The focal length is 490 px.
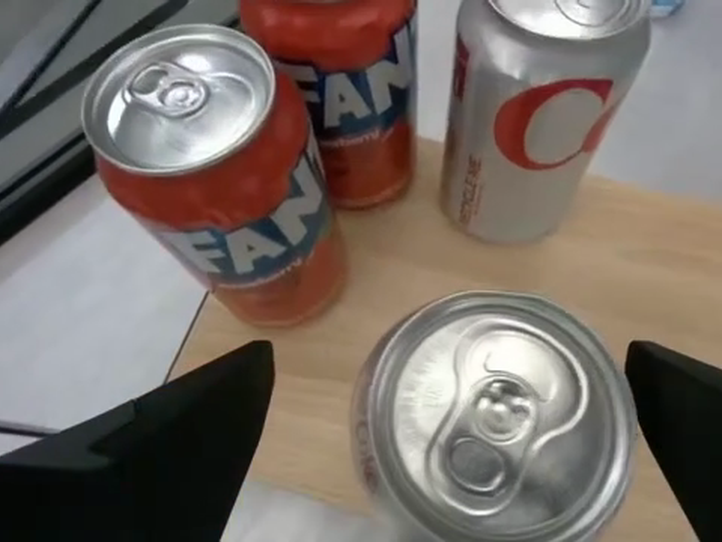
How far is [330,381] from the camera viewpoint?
22.1cm

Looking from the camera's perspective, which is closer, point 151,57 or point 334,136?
point 151,57

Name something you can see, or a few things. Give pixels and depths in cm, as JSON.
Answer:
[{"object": "silver can", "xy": [540, 106], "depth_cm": 15.4}]

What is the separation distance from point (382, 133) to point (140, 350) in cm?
18.8

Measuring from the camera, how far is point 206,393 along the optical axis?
0.080 m

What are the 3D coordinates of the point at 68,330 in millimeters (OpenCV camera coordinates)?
(-170, 35, 297)

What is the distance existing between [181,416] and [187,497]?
0.043 feet

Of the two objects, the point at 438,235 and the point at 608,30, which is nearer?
the point at 608,30

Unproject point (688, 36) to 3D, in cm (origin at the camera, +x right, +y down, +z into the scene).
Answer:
(24.9, -17.9, 35.0)

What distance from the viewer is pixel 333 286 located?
225 millimetres

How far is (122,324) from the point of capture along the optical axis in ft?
0.970

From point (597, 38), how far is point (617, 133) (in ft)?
0.692

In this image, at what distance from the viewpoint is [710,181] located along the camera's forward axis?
298 mm

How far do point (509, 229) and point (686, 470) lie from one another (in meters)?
0.155

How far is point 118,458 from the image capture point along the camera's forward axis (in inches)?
2.40

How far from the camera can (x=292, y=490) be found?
0.671 ft

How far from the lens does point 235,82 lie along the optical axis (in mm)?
143

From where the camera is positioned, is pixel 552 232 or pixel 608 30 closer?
pixel 608 30
